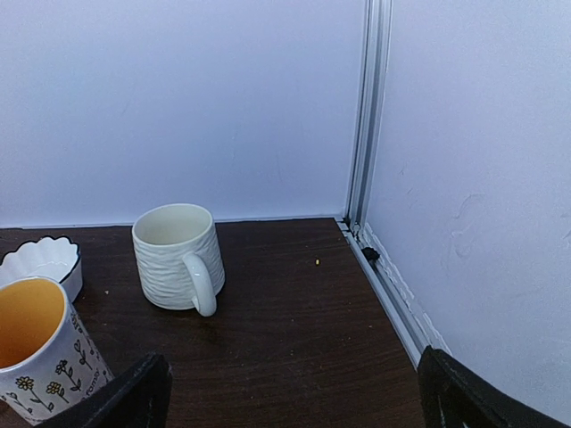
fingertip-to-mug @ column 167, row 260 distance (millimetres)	221
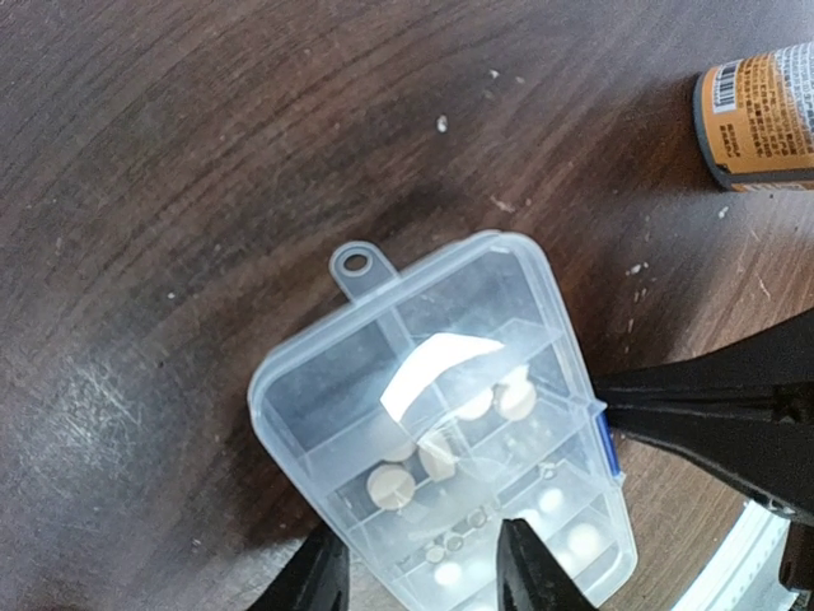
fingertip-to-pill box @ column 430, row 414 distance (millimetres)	31
